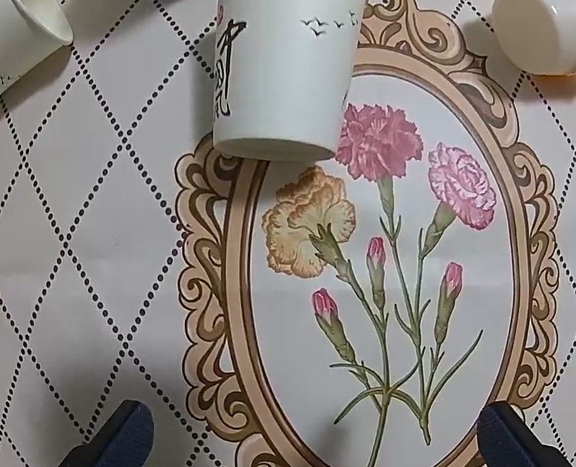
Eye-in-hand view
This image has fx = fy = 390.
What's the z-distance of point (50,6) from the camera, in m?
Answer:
0.180 meters, roughly.
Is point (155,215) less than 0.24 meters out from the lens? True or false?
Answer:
true
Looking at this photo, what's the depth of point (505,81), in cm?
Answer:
The camera is 20.7 centimeters from point (505,81).
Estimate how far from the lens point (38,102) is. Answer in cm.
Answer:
I'd estimate 19.5 centimeters.
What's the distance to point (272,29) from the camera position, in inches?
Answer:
Looks like 5.5 inches.
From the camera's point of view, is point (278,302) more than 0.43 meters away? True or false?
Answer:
false
